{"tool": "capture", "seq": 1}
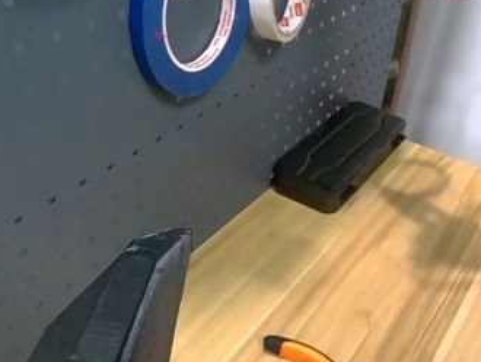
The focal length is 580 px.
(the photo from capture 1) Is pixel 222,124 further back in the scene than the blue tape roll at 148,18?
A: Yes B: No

A

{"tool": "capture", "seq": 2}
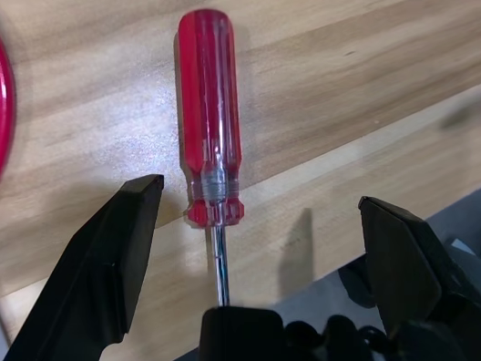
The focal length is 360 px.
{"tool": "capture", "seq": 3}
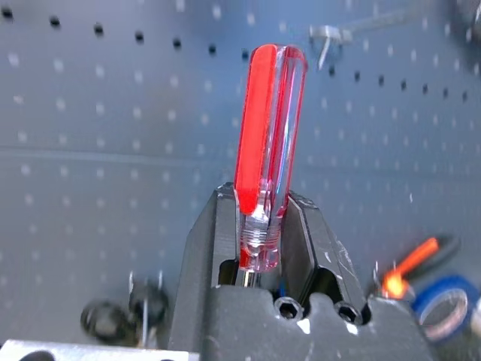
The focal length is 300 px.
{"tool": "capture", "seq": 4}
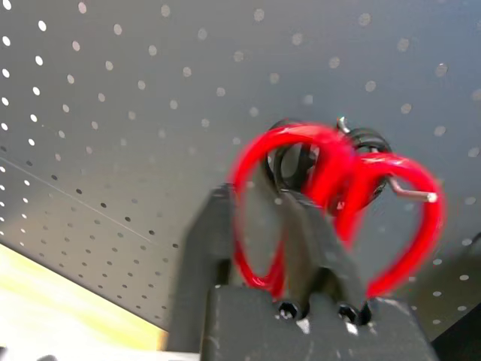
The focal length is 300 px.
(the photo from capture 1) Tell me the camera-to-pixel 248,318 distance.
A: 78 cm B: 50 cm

B

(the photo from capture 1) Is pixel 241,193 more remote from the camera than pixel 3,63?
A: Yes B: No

A

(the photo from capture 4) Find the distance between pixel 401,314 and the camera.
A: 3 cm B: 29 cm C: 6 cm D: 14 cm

C

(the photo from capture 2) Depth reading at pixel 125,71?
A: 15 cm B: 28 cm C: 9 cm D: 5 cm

A

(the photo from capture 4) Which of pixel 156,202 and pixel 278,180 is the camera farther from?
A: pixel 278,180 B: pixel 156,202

B

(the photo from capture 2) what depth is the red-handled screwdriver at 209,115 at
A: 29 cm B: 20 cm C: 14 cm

C

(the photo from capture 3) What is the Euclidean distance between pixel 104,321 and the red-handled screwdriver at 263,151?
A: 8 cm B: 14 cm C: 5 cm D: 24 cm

D

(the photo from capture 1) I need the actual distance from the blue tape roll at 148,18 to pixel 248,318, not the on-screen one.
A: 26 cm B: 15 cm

A

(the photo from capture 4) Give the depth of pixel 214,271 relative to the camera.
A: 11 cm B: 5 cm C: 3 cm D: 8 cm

D

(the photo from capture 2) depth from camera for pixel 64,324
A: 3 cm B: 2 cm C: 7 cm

C

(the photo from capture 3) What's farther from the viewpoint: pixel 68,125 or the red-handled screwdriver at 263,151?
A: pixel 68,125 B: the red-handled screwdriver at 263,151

A

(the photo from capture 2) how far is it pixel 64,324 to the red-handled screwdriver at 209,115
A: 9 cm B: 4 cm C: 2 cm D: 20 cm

A

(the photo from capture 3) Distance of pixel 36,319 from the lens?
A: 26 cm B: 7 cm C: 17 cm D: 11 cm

A

